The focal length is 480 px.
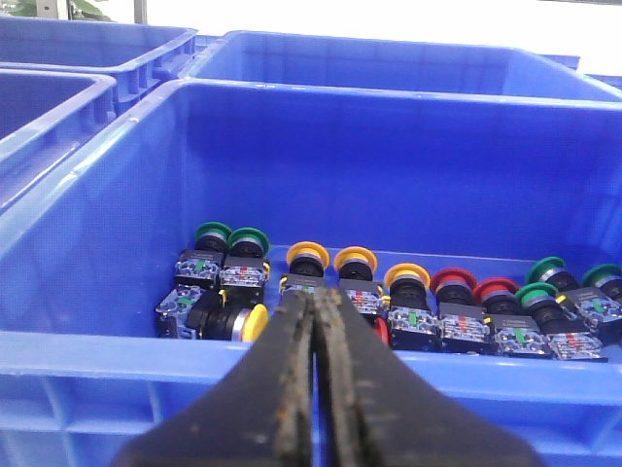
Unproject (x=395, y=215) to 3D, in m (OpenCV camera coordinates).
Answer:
(0.079, 0.001, 0.452)

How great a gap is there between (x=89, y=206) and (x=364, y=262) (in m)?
0.234

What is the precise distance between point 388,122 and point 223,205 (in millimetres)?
168

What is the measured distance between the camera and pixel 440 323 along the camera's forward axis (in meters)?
0.353

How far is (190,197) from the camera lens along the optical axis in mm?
419

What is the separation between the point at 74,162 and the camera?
24.0 cm

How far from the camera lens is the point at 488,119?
0.407 m

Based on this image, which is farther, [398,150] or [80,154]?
[398,150]

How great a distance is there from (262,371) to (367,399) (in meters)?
0.018

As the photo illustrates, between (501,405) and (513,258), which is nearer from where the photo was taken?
(501,405)

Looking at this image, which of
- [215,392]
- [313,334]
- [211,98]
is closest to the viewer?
[215,392]

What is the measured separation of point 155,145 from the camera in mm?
333

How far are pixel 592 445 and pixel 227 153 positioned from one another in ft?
1.106

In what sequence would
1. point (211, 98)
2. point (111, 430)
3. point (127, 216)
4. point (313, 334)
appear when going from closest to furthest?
point (313, 334) → point (111, 430) → point (127, 216) → point (211, 98)

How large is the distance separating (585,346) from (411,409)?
0.329 meters

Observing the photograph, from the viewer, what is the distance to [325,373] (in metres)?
0.096

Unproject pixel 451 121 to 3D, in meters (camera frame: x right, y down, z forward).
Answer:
(0.118, -0.079, 0.407)

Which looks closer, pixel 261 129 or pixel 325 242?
pixel 261 129

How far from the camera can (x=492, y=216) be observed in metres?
0.450

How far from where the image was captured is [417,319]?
0.353 metres

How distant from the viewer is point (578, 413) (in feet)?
0.509

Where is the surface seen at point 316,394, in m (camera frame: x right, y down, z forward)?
(0.001, 0.050, 0.134)

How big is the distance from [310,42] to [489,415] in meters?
0.610
